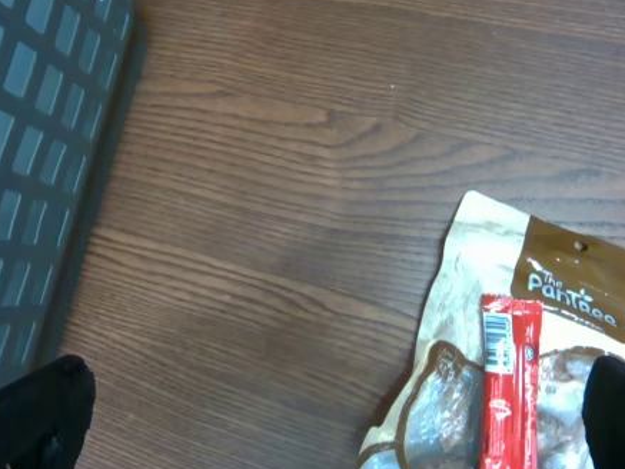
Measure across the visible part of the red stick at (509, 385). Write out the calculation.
Actual span ≈ 2.8 cm
Edges: (484, 385), (536, 386)
Span in the image = √((536 - 484)² + (386 - 385)²) = 52 px
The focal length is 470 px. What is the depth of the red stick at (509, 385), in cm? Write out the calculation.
Distance from the camera = focal length × actual span / span in the image = 470 × 2.8 / 52 = 25.3 cm
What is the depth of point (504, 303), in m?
0.266
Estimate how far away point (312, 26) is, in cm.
35.2
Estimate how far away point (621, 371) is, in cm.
8.1
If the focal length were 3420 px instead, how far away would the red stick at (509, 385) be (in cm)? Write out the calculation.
Distance from the camera = focal length × actual span / span in the image = 3420 × 2.8 / 52 = 184.2 cm
